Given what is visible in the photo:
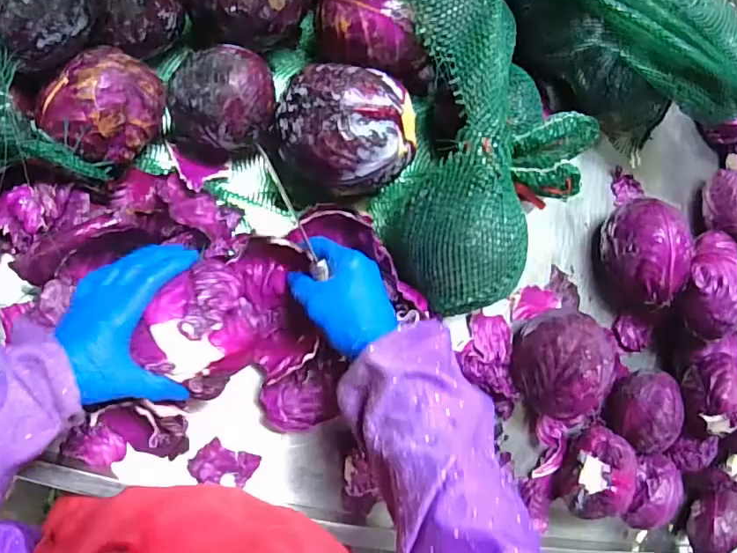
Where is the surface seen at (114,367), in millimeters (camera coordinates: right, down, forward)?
(-187, 66, 366)

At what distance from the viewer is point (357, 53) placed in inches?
18.68

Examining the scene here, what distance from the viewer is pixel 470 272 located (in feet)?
1.518

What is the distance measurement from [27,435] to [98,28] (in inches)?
14.28

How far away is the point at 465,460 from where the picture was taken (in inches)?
14.19

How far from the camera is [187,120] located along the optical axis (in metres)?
0.445

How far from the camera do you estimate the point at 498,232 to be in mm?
455

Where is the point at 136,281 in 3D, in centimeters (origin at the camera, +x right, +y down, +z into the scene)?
(-17.7, 0.2, 39.1)

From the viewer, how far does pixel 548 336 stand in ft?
1.727

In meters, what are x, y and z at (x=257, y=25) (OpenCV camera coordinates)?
(-0.087, -0.233, 0.458)

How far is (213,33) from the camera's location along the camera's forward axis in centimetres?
46.8

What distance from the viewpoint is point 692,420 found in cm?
55.3

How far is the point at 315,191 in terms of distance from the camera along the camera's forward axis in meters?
0.518
